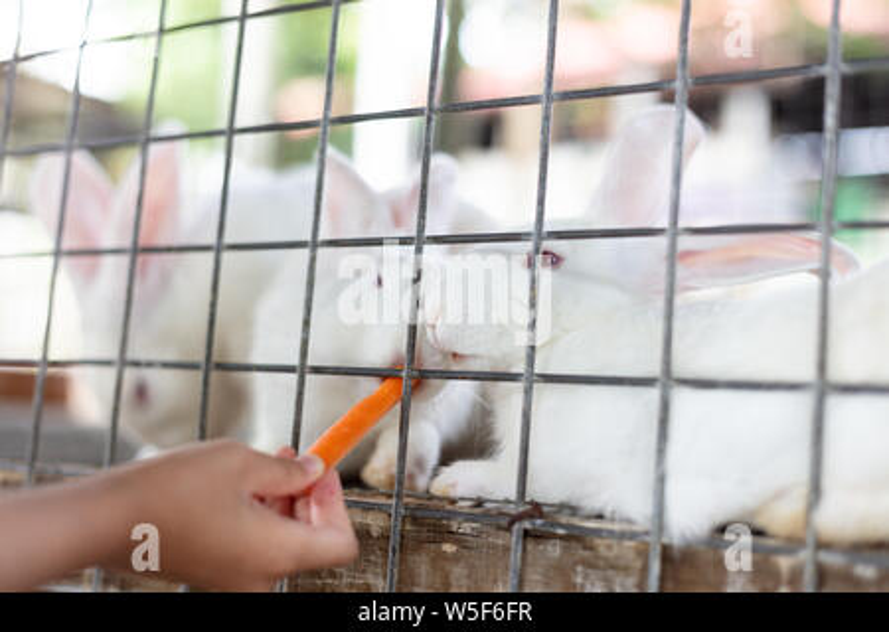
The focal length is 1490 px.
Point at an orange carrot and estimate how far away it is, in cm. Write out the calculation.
Pixel: (358, 421)
Opposite edges: (321, 457), (417, 380)
Span in the image = sqrt((417 - 321)^2 + (457 - 380)^2) = 123 px
Real span: about 5.5 cm
Depth = focal length * real span / span in the image = 1490 * 5.5 / 123 = 66.6 cm
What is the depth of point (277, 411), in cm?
83.0
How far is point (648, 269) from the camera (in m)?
0.752
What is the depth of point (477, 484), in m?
0.687
